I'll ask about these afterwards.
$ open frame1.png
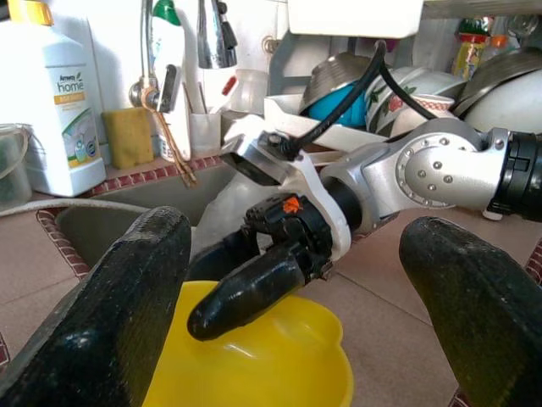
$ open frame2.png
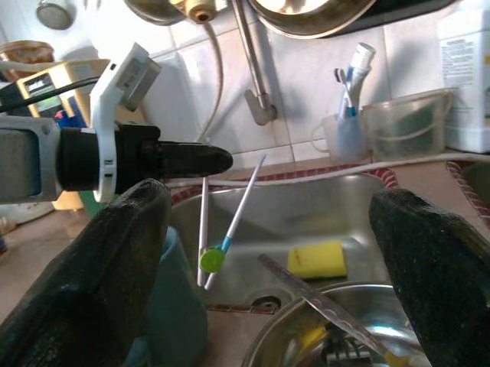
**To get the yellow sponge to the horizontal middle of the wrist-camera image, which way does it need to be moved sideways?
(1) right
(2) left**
(2)

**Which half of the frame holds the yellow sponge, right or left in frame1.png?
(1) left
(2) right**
(1)

